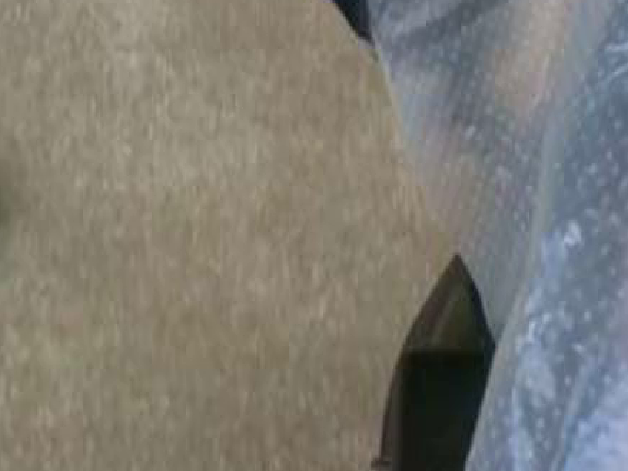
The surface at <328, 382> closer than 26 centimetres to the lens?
nope
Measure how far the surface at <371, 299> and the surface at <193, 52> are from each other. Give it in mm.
177 millimetres
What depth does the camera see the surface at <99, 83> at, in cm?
47.7 centimetres
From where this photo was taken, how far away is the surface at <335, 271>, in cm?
42.2 centimetres
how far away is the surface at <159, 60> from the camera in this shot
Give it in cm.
48.4 centimetres
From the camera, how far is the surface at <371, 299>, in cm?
41.5 centimetres
